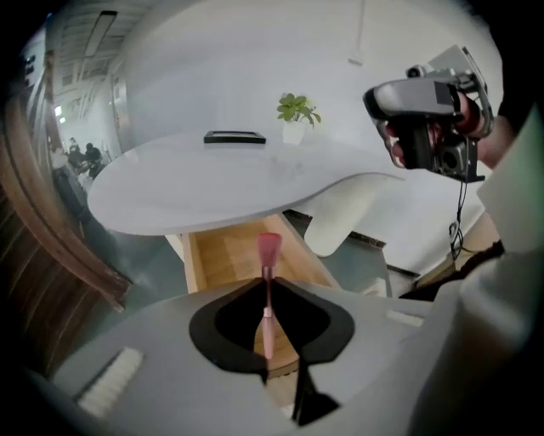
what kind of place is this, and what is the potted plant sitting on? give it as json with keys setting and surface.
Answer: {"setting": "indoor room with white walls", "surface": "white table with a curved edge"}
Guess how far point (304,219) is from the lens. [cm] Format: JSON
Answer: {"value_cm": 124.3}
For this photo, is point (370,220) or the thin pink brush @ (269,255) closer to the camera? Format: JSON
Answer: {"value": "thin pink brush @ (269,255)"}
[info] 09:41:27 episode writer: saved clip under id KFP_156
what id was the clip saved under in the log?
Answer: the clip was saved under id KFP_156.
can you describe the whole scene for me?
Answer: a gripper with black fingers is holding a thin pink tool in front of a white table with a curved edge. a dark flat object and a small green plant in a white pot sit on the table, and there's an open wooden drawer below it. on the right, a hand is holding another device, and a few people are visible far off on the left.
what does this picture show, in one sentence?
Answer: it's a wide-angle view from a gripper holding a pink tool near a white table and an open wooden drawer, with a potted plant on the table.
